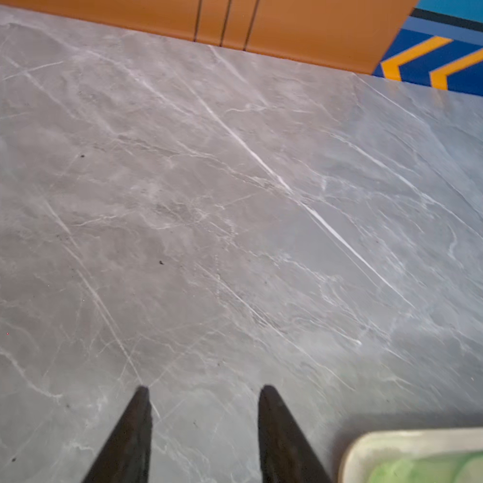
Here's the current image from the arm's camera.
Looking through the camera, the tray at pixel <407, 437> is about 23.4 centimeters away.
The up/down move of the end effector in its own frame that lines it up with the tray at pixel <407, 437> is 14.8 centimeters down.
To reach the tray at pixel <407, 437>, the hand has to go right.
